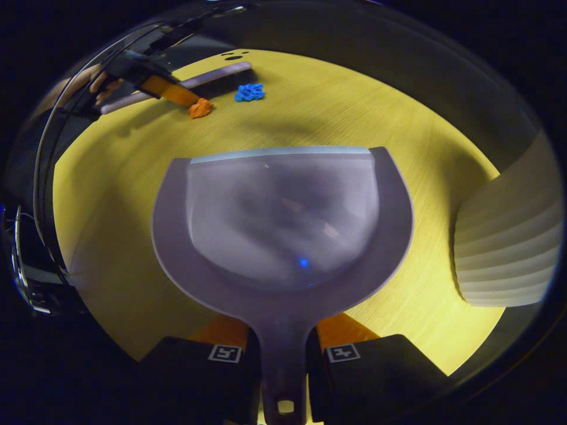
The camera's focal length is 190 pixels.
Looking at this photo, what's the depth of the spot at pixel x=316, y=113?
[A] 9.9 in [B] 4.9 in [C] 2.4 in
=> A
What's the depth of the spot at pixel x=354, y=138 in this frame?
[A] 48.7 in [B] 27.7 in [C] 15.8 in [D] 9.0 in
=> D
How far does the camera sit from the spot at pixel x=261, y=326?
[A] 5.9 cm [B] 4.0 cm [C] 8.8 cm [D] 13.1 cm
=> C
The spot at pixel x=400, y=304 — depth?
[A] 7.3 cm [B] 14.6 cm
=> B
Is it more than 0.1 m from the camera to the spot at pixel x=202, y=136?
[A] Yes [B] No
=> A
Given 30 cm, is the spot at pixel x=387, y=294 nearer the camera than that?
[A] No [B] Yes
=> B
